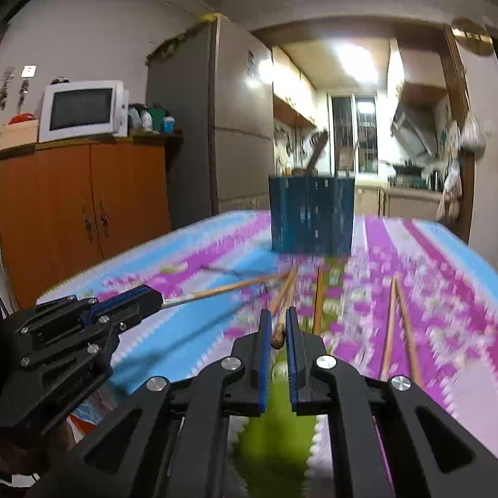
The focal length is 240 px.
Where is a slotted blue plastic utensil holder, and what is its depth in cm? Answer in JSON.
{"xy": [312, 214], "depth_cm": 38.9}
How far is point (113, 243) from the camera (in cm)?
81.8
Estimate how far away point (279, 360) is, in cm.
18.6
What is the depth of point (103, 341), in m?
0.097
